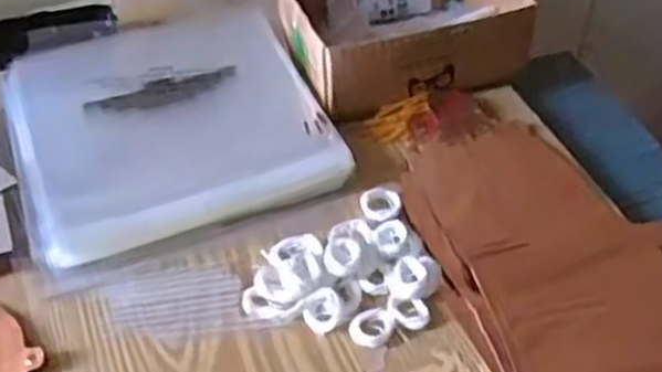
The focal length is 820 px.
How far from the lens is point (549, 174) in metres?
0.606

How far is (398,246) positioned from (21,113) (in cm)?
30.7

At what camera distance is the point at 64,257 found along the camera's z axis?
1.829 ft

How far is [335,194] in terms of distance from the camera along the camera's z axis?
1.960 ft

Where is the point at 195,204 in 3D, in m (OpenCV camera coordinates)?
(-0.095, 0.013, 0.593)

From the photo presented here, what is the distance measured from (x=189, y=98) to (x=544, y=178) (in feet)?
0.924

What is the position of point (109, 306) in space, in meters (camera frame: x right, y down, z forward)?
(-0.139, 0.077, 0.538)

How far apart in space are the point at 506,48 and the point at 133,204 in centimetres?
31.4

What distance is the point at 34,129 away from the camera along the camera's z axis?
0.630 m

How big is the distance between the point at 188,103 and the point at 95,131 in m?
0.072

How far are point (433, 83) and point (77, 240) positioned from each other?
305mm

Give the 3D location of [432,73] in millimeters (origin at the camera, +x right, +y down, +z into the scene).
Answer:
(83, -91, 656)

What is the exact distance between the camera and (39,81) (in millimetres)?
663

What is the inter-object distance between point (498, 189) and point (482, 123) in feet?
0.248

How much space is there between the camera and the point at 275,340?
0.517 metres

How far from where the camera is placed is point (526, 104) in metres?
0.681

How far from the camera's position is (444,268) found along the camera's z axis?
0.546 m

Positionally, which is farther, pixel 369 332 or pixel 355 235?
pixel 355 235

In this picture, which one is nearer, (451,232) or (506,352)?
(506,352)

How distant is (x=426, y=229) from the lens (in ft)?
1.862
